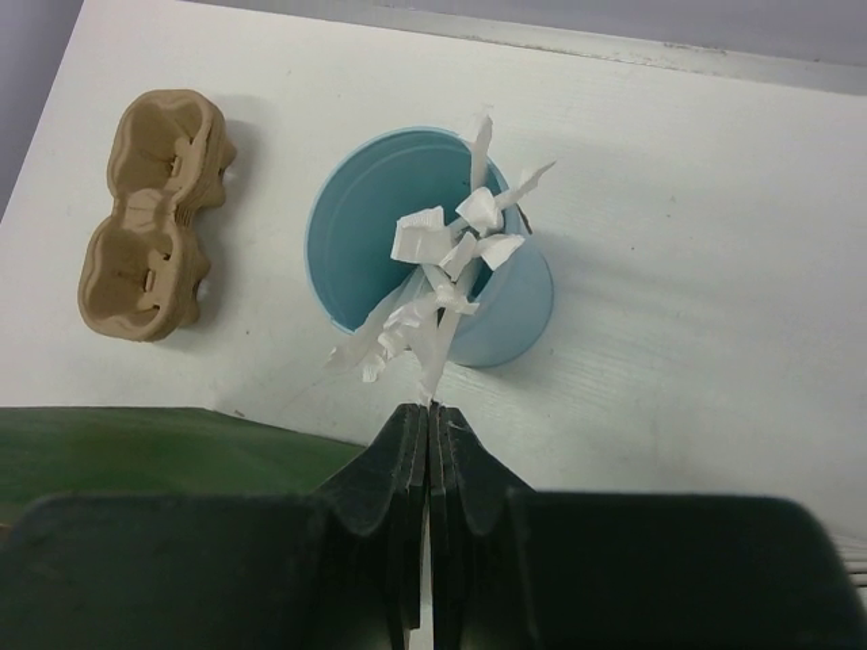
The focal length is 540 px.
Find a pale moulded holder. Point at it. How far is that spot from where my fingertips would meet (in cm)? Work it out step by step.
Where the fingertips would meet: at (420, 390), depth: about 14.9 cm
Pale moulded holder: at (145, 263), depth: about 47.9 cm
Ahead = object depth - fingertip depth = 47.9 - 14.9 = 33.0 cm
Right of the fingertips: about -25.5 cm
Down from the fingertips: about -7.3 cm
Distance = sqrt(ahead^2 + right^2 + down^2) = sqrt(33.0^2 + (-25.5)^2 + (-7.3)^2) = 42.3 cm
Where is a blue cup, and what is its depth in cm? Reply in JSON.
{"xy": [411, 169], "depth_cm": 28.2}
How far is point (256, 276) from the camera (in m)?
0.462
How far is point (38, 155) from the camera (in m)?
0.584
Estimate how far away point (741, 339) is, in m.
0.332
